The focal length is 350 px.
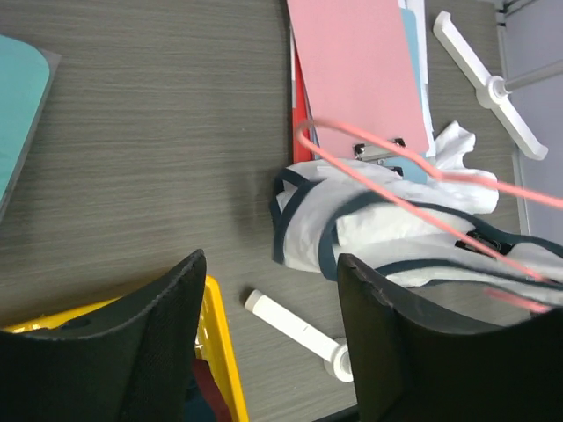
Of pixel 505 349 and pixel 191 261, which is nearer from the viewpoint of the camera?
pixel 505 349

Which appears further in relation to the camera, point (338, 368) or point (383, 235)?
point (338, 368)

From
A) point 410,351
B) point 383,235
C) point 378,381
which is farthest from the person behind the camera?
point 383,235

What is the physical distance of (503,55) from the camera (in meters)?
0.73

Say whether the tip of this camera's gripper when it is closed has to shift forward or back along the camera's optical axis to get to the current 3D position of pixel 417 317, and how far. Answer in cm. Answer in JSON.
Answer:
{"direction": "back", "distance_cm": 7.2}

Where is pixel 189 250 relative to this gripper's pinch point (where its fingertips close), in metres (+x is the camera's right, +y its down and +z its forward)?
(-0.118, 0.031, 0.303)

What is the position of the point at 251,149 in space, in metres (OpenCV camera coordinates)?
(-0.044, -0.089, 0.492)

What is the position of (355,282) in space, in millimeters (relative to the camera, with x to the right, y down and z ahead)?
(24, 23, 115)

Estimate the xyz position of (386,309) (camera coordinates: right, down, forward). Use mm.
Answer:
(26, 24, 85)

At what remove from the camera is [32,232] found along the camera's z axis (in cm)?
38.6

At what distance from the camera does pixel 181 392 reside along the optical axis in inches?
4.36

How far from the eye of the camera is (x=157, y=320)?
0.09 meters

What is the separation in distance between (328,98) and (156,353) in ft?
1.60

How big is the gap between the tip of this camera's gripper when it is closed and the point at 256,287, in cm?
34.9

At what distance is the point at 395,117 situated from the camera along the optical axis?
0.57 m

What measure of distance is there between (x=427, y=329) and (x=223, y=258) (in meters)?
0.42

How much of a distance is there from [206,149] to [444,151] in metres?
0.42

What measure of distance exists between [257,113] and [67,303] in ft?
1.12

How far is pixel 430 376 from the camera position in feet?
0.20

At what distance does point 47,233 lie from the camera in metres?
0.39

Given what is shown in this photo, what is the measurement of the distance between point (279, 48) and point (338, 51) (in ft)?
0.30

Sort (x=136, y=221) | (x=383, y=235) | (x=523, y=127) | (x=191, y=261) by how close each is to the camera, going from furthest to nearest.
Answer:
1. (x=523, y=127)
2. (x=136, y=221)
3. (x=383, y=235)
4. (x=191, y=261)

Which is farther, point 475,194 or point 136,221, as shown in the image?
point 475,194

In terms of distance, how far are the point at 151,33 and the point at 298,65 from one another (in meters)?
0.20

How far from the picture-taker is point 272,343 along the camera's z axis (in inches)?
19.30

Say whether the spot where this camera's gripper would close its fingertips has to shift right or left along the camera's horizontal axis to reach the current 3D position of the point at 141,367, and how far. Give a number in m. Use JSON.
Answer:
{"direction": "left", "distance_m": 0.029}

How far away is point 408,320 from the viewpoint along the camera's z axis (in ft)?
0.24
